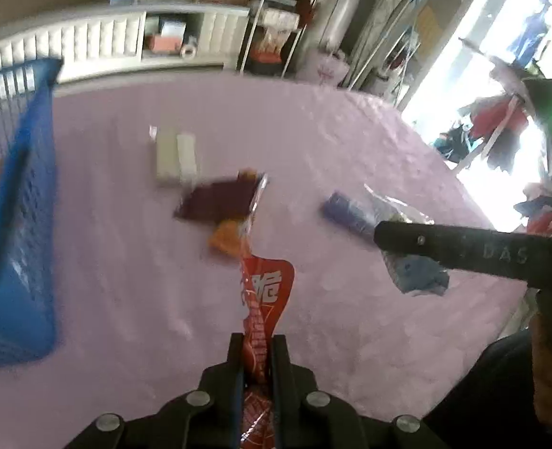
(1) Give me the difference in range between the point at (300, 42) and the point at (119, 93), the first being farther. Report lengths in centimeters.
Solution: 123.7 centimetres.
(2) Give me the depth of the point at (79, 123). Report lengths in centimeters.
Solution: 31.0 centimetres.
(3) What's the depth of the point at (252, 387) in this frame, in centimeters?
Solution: 9.4 centimetres.
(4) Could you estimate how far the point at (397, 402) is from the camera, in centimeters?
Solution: 20.3 centimetres.
